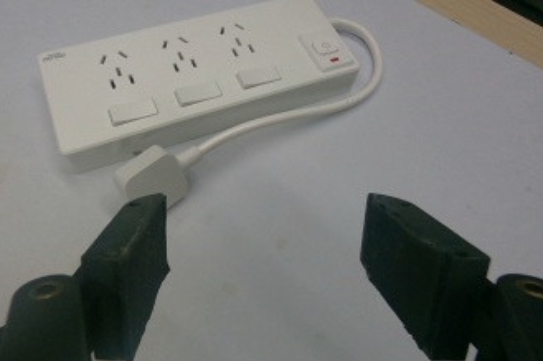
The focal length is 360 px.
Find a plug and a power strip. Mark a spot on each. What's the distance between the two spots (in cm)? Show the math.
Plug: pixel (151, 175), depth ≈ 20.4 cm
Power strip: pixel (159, 86), depth ≈ 24.0 cm
Difference across the image ≈ 6.2 cm
Depth difference = 24.0 - 20.4 = 3.6 cm
Distance = √(difference across the image² + depth difference²) = √(6.2² + 3.6²) = 7.2 cm
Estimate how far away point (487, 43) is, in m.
0.306
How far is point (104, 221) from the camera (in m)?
0.223
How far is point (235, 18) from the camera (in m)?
0.271
